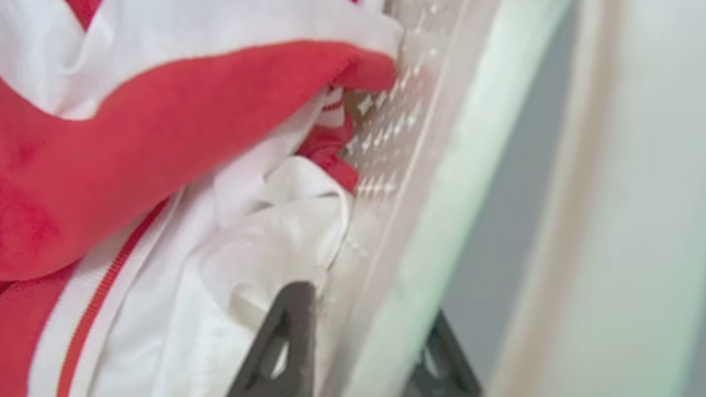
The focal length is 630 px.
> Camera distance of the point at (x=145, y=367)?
6.5 in
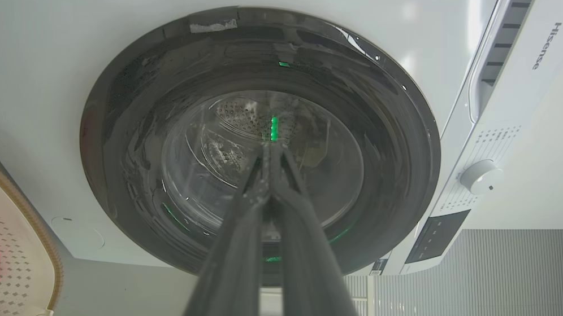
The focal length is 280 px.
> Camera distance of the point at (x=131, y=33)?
11.9 in
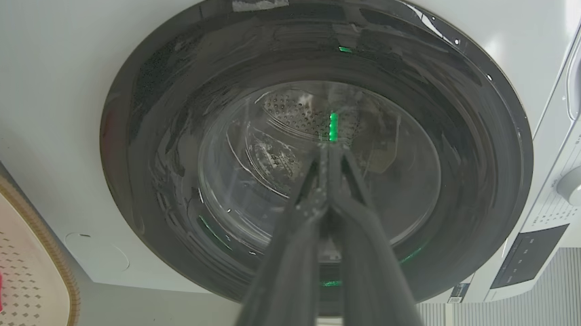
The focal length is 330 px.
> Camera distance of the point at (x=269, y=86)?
13.3 in
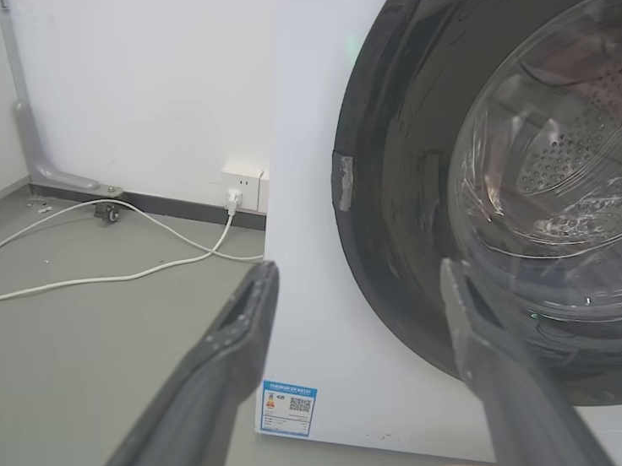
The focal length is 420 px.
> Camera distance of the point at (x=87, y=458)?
23.6 in
